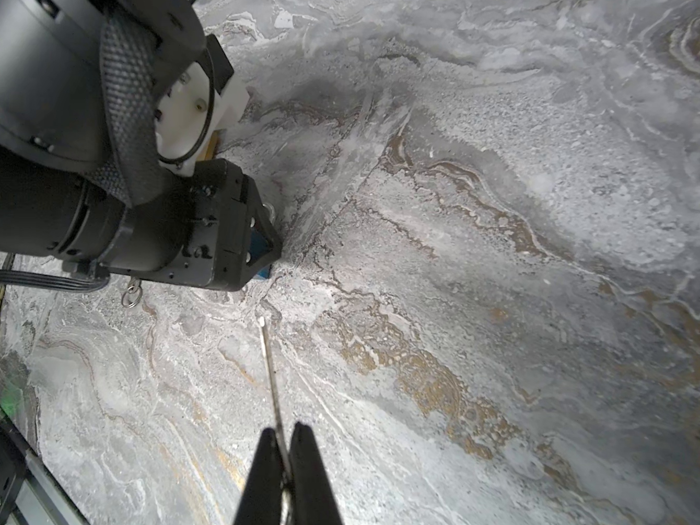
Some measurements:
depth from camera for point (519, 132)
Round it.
0.23 metres.
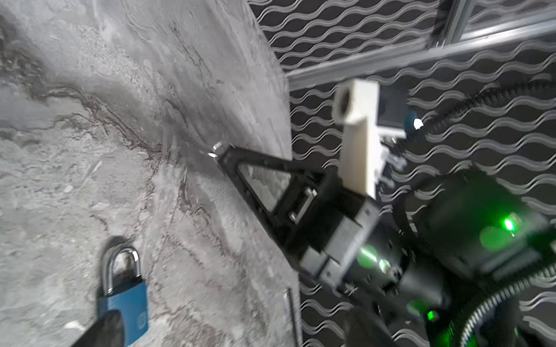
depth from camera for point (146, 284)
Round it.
0.22 metres.
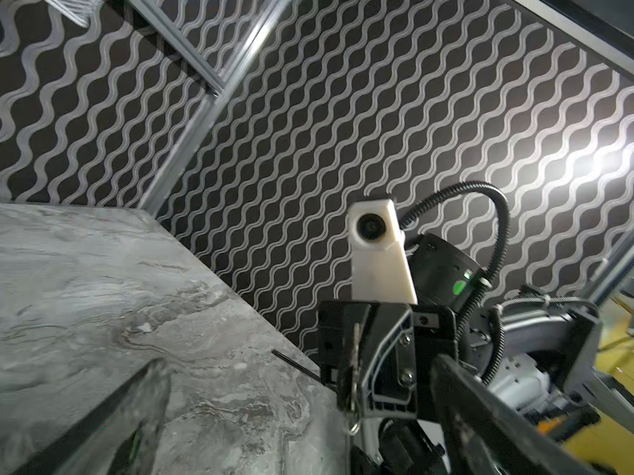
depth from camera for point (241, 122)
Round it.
0.73 metres.
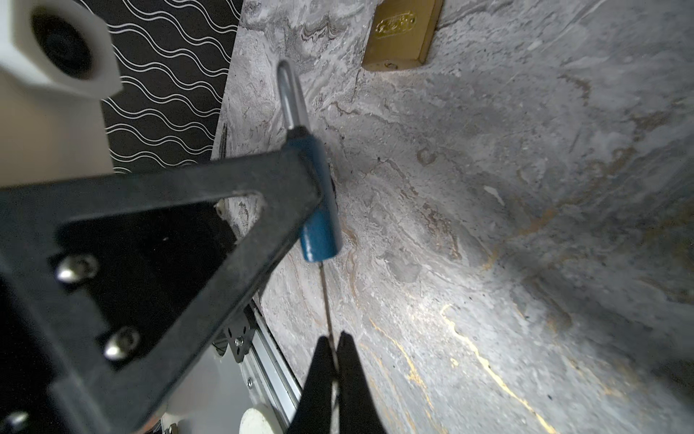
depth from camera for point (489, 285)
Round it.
0.14 metres.
